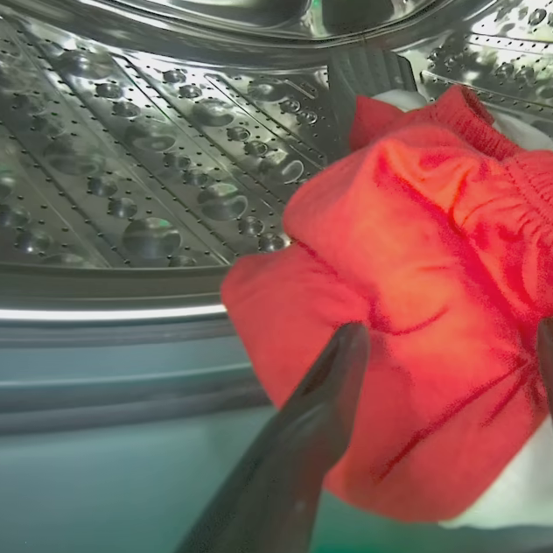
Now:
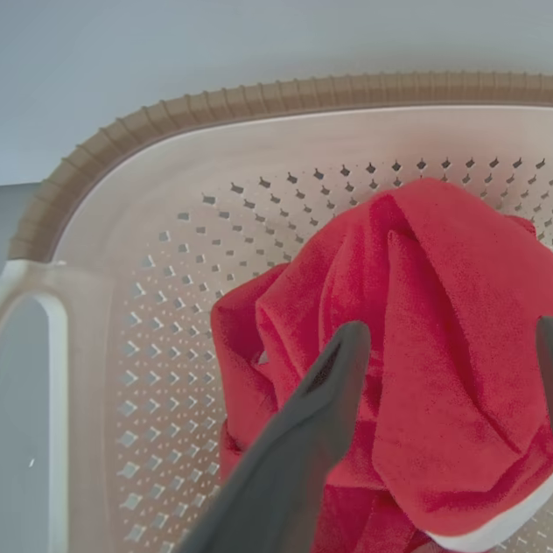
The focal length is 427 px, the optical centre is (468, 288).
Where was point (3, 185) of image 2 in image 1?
out of view
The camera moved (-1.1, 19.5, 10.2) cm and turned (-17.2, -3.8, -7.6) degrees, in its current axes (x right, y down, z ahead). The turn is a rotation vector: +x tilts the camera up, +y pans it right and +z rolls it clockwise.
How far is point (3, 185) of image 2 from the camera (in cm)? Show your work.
In image 1: out of view, so can't triangulate
Estimated depth ≈ 27.8 cm
